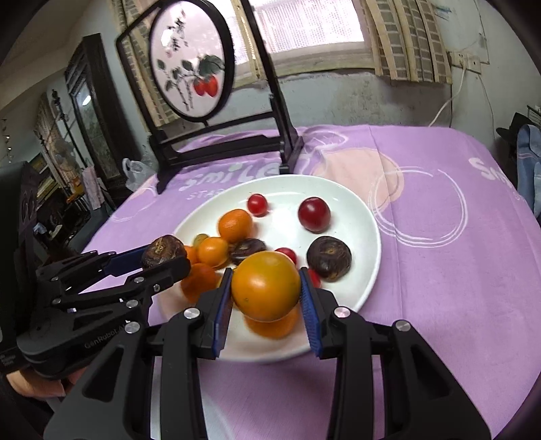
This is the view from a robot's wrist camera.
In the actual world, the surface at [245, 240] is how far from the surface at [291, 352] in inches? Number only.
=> 5.4
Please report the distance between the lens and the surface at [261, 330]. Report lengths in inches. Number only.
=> 5.8
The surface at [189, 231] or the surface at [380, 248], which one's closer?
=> surface at [380, 248]
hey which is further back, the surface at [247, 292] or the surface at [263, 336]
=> surface at [263, 336]
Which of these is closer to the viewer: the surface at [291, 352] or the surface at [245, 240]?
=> surface at [291, 352]
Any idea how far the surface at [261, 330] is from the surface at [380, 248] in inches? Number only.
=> 4.8
